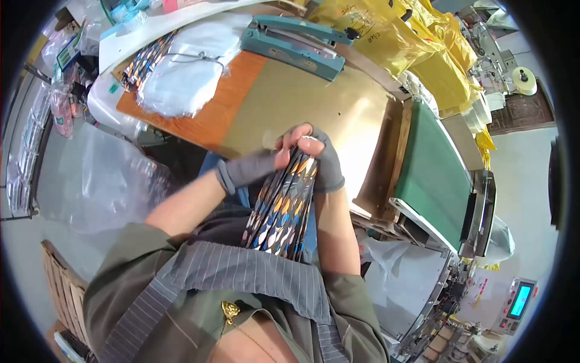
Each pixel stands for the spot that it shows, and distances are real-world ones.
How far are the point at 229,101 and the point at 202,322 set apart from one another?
0.472 m

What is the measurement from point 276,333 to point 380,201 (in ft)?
1.744

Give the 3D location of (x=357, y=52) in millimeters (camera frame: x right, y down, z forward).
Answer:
(260, -442, 471)

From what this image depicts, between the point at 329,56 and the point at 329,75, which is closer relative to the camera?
the point at 329,56

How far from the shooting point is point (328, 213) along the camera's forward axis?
12.40 inches

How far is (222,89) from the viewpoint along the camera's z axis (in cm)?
43.2

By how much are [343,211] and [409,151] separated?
1.231 ft

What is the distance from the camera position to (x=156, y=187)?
0.598 metres

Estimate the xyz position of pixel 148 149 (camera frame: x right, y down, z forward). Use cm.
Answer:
(-85.5, -21.8, 95.8)

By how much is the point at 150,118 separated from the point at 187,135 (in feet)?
0.436

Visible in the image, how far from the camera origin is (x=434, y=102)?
2.548 ft

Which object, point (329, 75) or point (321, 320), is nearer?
point (321, 320)

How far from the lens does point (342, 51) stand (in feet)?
1.620

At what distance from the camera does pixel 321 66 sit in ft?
1.484

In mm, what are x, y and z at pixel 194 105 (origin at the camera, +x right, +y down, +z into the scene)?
(-213, -194, 394)

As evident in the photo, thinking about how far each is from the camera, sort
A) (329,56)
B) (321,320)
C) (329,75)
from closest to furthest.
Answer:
(321,320) → (329,56) → (329,75)

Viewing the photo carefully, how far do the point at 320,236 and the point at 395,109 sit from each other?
1.985ft

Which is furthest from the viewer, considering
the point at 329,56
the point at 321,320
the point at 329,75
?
the point at 329,75

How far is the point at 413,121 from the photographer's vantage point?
0.494 meters

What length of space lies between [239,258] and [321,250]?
0.593 feet

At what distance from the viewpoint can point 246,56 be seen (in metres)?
0.443

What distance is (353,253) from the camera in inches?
12.41
